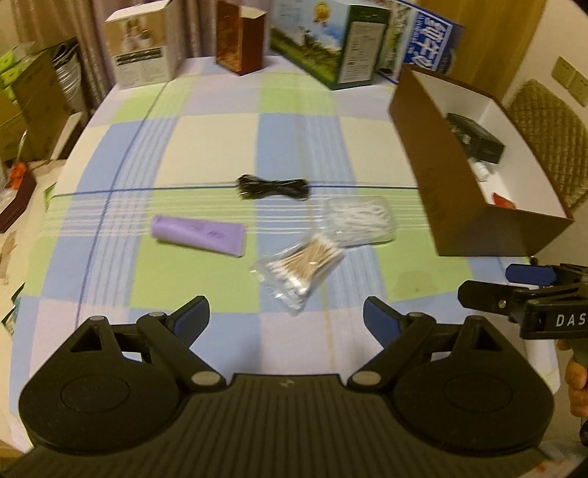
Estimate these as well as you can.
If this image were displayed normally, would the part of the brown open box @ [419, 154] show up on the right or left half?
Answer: right
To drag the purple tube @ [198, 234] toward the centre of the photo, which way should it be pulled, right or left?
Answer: right
